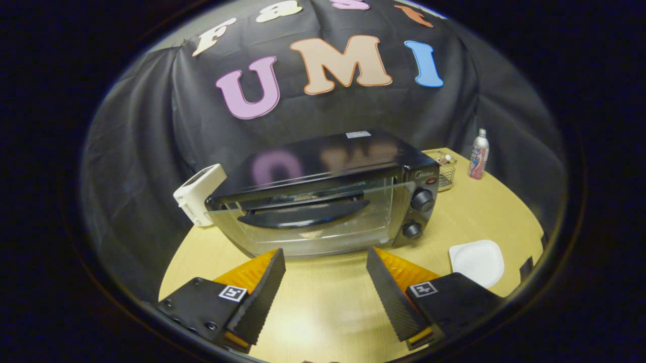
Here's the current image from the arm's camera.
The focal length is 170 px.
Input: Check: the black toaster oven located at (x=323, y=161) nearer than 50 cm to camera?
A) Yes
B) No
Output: A
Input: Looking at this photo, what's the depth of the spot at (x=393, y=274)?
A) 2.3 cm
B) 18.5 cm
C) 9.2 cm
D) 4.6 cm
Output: C
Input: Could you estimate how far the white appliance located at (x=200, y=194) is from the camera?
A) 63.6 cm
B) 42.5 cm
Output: B
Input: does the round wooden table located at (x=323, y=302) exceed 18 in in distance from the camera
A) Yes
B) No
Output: B
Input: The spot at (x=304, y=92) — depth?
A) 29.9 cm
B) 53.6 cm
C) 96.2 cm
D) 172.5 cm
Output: B
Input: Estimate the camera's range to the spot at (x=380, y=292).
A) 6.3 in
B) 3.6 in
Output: B
